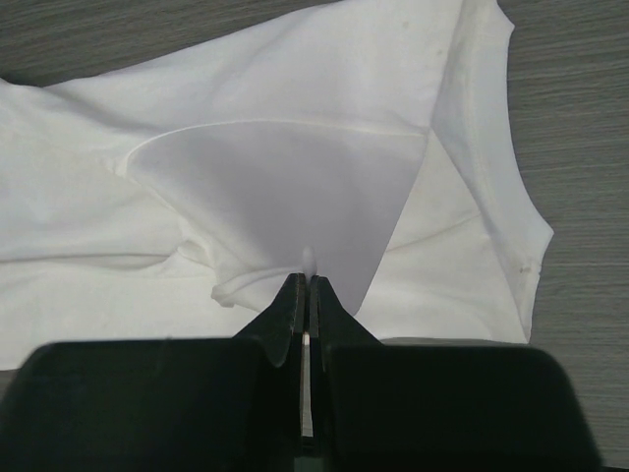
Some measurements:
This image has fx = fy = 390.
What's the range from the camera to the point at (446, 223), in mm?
approx. 291 millimeters
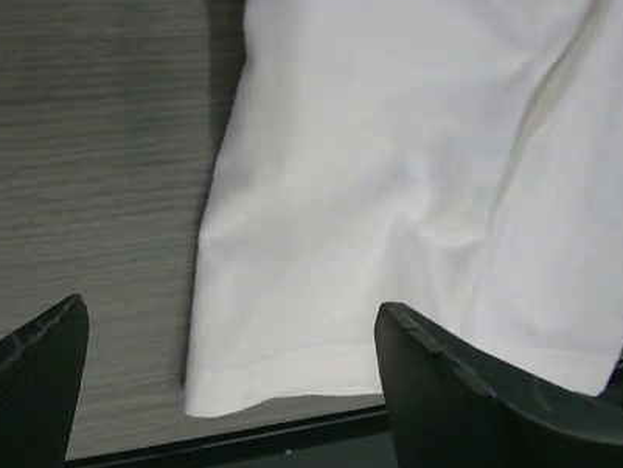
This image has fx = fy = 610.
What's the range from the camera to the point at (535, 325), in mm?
approx. 322 millimeters
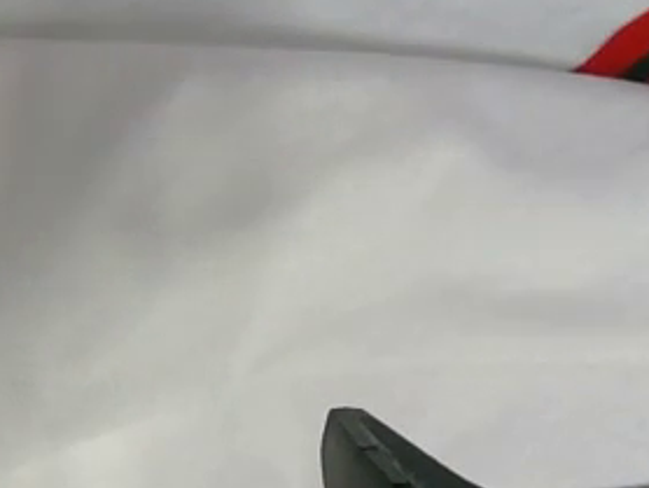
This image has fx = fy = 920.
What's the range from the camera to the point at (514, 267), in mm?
approx. 259 millimeters
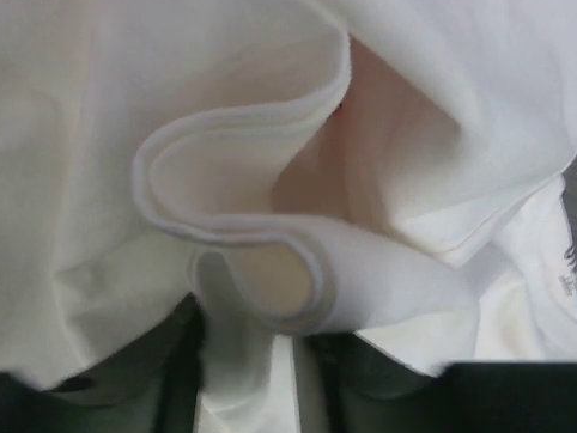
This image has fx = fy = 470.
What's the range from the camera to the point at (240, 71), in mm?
approx. 137 millimeters
